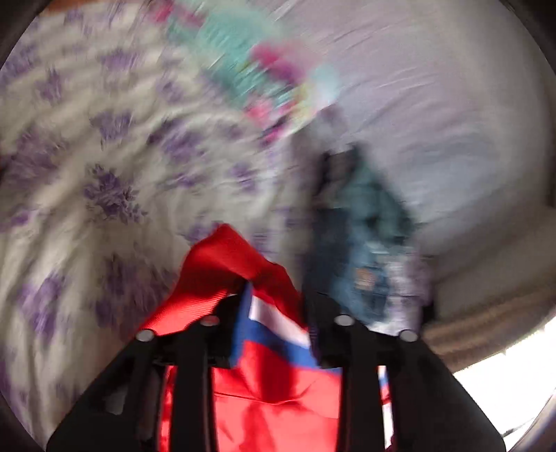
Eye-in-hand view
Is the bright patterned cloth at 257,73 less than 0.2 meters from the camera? no
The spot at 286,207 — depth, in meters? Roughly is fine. about 0.34 meters
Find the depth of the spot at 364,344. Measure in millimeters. about 63 millimeters
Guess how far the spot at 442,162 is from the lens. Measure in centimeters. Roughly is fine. about 57 centimeters
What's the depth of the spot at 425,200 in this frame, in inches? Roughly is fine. about 27 inches
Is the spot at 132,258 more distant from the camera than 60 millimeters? yes
